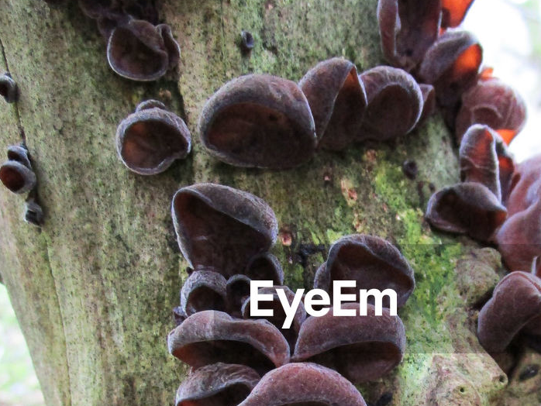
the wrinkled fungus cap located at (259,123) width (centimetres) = 2.9
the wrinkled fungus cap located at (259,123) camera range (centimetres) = 22.1
